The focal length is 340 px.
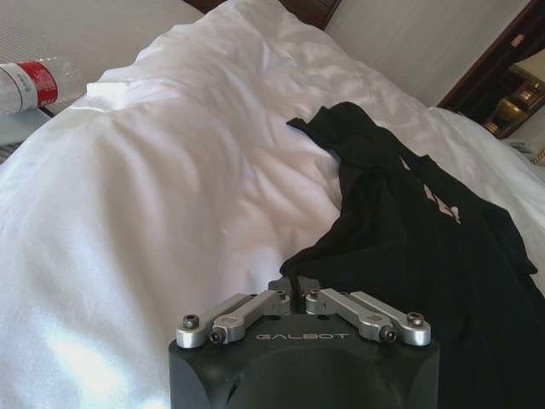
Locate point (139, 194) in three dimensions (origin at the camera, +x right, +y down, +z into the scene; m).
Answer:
(-0.086, -0.009, 0.214)

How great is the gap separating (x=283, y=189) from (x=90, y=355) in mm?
276

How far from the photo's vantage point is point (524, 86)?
2.32 m

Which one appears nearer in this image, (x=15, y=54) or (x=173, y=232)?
(x=173, y=232)

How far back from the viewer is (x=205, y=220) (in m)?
0.25

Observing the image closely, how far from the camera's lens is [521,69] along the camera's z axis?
86.76 inches

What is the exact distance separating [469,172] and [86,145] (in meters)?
1.01

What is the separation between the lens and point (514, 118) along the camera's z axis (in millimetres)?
2322

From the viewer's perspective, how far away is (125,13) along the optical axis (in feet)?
3.22

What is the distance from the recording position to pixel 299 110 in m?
0.65

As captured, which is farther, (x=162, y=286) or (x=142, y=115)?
(x=142, y=115)

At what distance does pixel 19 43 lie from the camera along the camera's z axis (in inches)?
24.49

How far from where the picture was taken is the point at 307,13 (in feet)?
9.01

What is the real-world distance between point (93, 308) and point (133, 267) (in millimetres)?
30

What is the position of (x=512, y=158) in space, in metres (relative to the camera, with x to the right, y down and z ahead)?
(0.940, -0.201, 1.314)

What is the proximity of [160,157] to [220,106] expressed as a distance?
148 millimetres

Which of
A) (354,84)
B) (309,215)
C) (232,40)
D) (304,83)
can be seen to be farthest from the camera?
(354,84)

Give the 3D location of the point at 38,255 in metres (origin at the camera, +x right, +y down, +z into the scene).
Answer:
(-0.112, 0.022, 0.158)

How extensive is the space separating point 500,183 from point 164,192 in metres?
1.17

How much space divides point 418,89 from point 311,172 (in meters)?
3.63

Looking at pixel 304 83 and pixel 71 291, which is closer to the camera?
pixel 71 291

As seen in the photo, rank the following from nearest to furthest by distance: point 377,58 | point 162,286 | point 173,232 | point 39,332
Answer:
point 39,332 → point 162,286 → point 173,232 → point 377,58

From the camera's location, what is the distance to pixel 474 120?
3419mm
